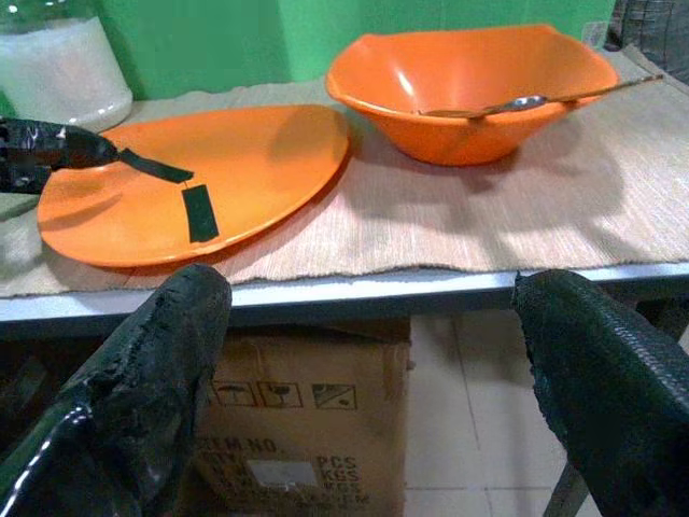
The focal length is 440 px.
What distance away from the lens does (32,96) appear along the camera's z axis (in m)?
0.422

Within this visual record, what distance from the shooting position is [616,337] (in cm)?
6.8

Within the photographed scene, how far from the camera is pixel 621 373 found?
2.56 inches

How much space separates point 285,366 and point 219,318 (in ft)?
1.305

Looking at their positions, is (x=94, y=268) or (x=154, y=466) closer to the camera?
(x=154, y=466)

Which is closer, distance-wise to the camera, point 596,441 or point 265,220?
point 596,441

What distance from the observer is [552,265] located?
0.241m

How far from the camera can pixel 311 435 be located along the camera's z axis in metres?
0.564

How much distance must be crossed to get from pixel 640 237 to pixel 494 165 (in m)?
0.105

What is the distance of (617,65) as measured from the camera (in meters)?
0.428

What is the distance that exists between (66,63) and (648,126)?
0.517 meters

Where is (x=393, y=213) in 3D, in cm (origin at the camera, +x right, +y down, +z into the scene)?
(3.3, -2.8, 28.5)

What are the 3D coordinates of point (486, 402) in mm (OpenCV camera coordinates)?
(287, 290, 868)

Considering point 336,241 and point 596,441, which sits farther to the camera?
point 336,241

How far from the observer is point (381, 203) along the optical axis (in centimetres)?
29.4

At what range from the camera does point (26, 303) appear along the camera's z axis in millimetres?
266

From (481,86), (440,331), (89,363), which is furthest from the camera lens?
(440,331)

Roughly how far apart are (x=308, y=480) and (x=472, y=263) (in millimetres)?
543

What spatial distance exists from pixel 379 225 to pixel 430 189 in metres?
0.051

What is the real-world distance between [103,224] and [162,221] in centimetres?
3.8

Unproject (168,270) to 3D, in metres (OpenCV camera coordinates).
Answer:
(-0.106, 0.009, 0.267)

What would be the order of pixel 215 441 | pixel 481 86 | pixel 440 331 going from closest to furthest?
pixel 481 86, pixel 215 441, pixel 440 331

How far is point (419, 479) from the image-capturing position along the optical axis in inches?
30.57
